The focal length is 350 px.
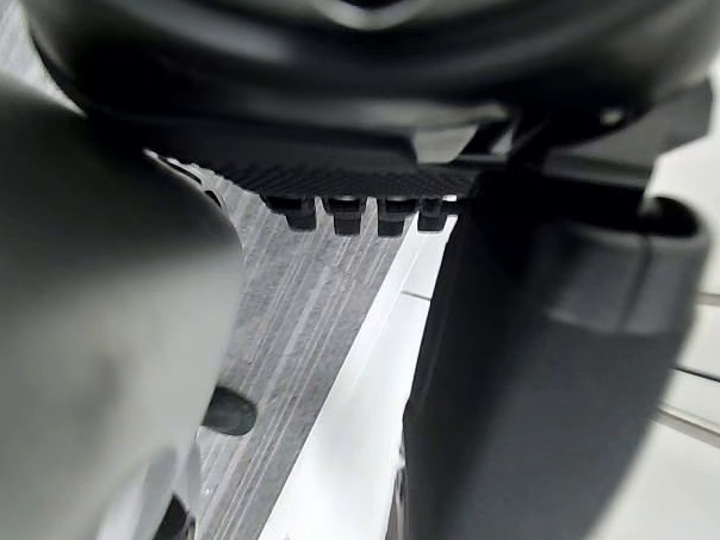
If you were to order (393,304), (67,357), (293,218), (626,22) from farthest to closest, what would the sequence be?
(393,304) > (293,218) > (67,357) > (626,22)

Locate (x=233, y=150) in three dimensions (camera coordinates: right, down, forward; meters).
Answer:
(-0.022, -0.021, 0.063)

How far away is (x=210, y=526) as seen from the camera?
2.003 feet

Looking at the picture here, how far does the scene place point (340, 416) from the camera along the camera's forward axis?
21.70 inches

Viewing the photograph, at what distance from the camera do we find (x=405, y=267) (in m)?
0.586

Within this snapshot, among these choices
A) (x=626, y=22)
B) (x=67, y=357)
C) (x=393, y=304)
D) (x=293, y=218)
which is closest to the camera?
(x=626, y=22)

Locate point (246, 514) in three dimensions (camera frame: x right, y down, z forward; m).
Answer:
(-0.208, 0.446, 0.626)

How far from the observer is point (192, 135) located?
6.0cm

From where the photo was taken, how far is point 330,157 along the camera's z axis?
0.062 meters

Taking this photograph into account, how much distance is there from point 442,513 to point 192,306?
0.238ft

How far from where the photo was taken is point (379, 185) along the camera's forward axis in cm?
7.5

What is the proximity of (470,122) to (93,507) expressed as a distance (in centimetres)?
10.0

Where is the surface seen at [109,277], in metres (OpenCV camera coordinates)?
(-0.049, 0.001, 0.070)

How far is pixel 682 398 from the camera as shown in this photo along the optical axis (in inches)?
6.90

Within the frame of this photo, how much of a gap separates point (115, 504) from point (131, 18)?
0.297 feet

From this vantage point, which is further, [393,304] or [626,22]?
[393,304]

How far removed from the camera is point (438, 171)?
0.064 metres

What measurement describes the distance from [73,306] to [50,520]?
0.039m

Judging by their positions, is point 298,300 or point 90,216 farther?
point 298,300

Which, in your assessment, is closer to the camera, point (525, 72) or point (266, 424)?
point (525, 72)

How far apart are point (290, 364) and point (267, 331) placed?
0.234 ft

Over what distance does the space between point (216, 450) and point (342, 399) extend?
9.46 inches

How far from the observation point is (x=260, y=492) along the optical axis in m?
0.628
